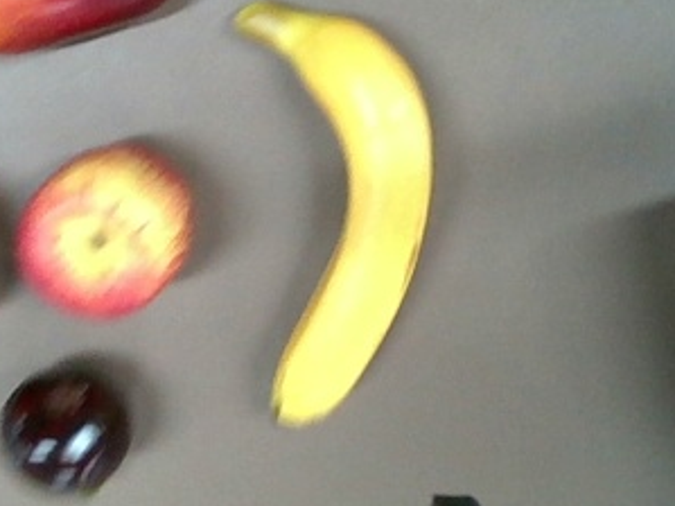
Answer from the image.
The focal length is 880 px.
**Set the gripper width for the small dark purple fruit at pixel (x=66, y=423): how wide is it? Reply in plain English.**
The real-world width of the small dark purple fruit at pixel (x=66, y=423) is close to 5.7 cm.

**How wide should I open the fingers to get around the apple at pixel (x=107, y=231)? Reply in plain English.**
The breadth of the apple at pixel (x=107, y=231) is about 7.9 cm.

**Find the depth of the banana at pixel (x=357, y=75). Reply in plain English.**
Measured from the camera, the banana at pixel (x=357, y=75) is 36.2 cm away.

